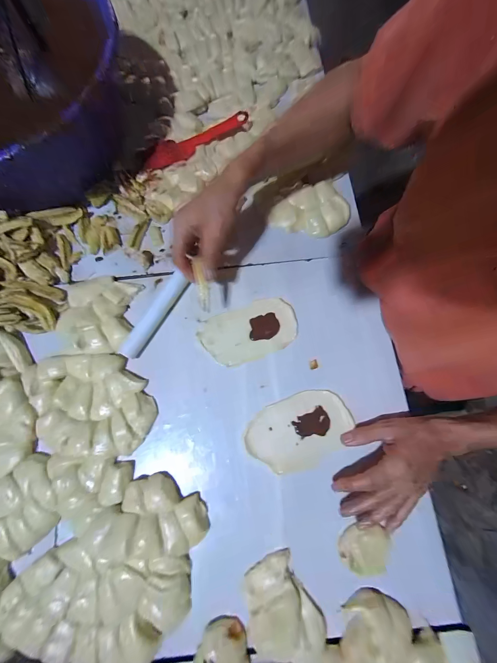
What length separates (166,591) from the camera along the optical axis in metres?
0.301

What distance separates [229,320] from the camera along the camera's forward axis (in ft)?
1.312

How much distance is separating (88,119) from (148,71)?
0.180 metres

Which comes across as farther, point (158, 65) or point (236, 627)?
point (158, 65)

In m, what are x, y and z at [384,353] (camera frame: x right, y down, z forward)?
(0.228, 0.036, 0.424)

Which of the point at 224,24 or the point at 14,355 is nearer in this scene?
the point at 14,355

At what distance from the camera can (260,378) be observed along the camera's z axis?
459mm

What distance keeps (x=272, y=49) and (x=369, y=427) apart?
0.752 meters

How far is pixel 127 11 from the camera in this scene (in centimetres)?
54.8

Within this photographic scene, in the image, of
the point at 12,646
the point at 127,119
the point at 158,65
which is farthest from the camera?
the point at 158,65

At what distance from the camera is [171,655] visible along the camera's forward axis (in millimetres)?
299

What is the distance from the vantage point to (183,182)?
0.445m

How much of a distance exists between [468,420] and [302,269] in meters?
0.308

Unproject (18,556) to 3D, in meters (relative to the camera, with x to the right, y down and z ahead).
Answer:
(-0.290, 0.284, 0.320)

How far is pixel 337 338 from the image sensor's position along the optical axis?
452 mm

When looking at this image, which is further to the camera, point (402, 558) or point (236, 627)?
point (402, 558)

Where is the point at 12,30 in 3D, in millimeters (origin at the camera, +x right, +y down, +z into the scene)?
(-418, -532, 449)

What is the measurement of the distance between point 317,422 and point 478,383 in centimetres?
20.5

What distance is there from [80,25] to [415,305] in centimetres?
75.9

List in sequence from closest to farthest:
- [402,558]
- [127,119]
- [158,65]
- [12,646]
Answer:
[12,646] < [402,558] < [127,119] < [158,65]

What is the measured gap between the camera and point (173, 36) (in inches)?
21.15

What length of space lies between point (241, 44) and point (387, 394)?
75.7cm

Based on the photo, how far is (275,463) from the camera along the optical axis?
34.6 centimetres
